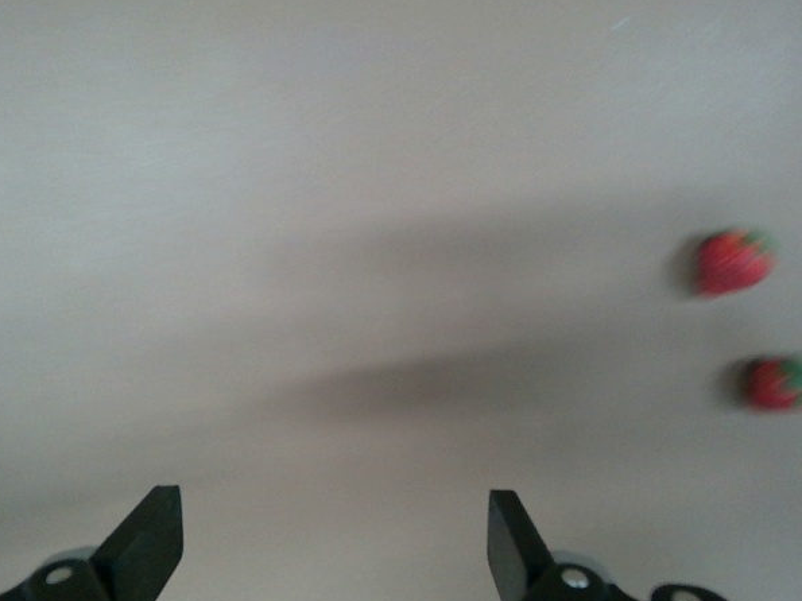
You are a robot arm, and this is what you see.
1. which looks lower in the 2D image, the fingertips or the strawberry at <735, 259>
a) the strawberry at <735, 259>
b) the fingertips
b) the fingertips
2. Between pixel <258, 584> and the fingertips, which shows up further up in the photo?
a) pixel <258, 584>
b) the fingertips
b) the fingertips
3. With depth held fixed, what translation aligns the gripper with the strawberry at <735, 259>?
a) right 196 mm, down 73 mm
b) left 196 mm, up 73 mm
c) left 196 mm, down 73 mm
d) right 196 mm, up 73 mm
d) right 196 mm, up 73 mm
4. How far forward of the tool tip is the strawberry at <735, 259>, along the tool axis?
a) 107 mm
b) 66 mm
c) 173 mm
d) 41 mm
a) 107 mm
